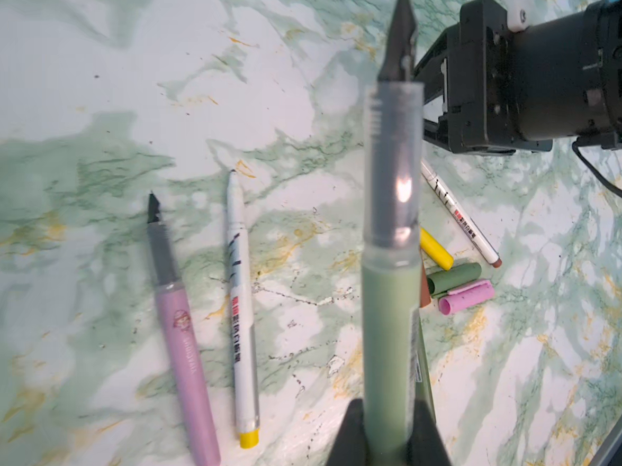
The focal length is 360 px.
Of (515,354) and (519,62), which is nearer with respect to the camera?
(519,62)

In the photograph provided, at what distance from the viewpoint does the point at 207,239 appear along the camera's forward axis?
0.652ft

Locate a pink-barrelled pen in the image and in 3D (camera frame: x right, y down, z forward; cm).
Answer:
(186, 358), at (-5.4, 5.2, 18.0)

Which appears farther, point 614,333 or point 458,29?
point 614,333

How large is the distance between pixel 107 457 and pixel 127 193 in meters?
0.105

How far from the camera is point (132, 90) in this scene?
192 mm

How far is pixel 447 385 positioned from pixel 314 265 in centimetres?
13.6

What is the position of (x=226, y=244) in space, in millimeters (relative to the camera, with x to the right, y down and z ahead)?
(-42, 5, 202)

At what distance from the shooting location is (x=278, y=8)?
23.0 centimetres

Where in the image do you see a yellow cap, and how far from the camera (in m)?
[436, 249], 0.254 m

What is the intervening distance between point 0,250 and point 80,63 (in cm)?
8.2

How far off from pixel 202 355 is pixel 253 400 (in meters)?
0.033

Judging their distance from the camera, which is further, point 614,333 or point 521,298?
point 614,333

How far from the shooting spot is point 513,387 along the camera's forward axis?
287 millimetres

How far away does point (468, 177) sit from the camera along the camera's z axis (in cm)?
29.3

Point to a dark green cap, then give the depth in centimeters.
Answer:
(454,276), 25.7 centimeters

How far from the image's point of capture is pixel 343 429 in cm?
8.2

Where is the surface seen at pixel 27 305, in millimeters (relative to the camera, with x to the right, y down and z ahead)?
(-108, 26, 169)

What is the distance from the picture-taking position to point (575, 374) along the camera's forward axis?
33.0cm

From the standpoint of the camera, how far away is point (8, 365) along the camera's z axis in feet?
0.541
